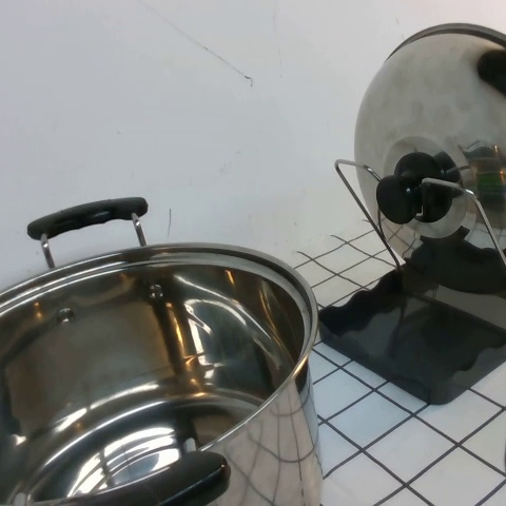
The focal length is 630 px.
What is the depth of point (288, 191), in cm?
68.1
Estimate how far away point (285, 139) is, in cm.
65.8
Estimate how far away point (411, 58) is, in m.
0.483
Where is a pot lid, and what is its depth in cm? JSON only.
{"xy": [464, 110], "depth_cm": 44.8}
